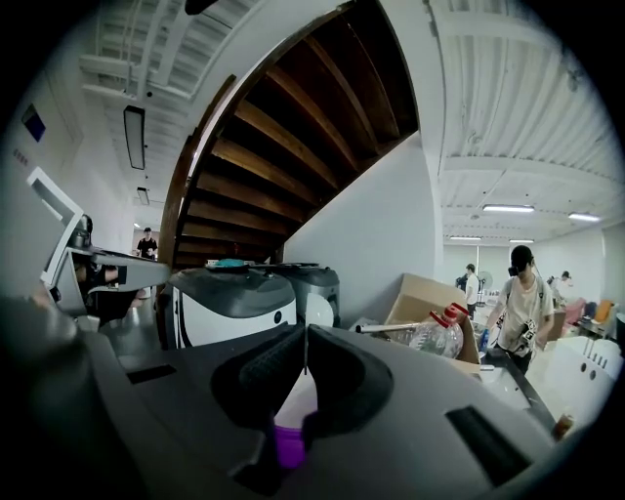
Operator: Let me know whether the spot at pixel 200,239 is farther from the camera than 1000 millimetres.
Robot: Yes
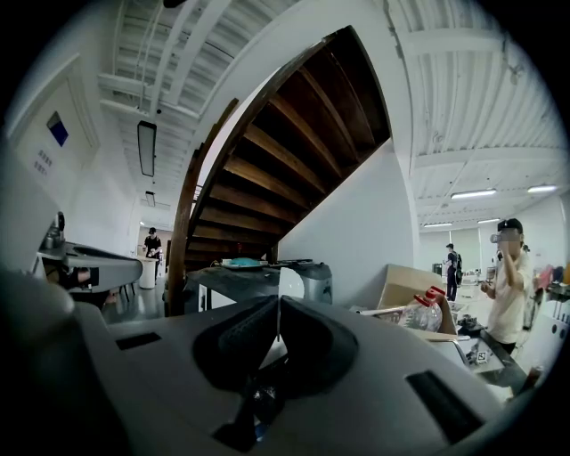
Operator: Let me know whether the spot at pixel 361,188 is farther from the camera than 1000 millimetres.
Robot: Yes
